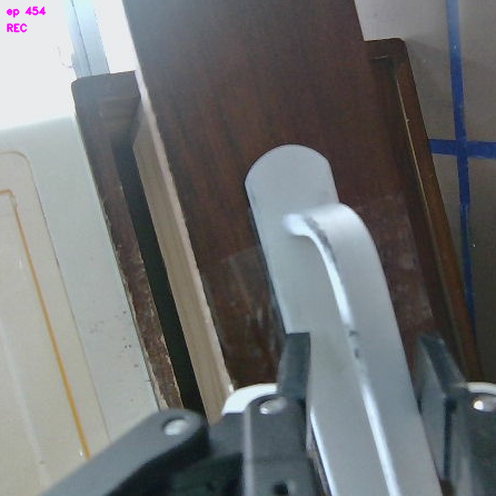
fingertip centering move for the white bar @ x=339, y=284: Left: 0.3 inches and up: 1.1 inches.
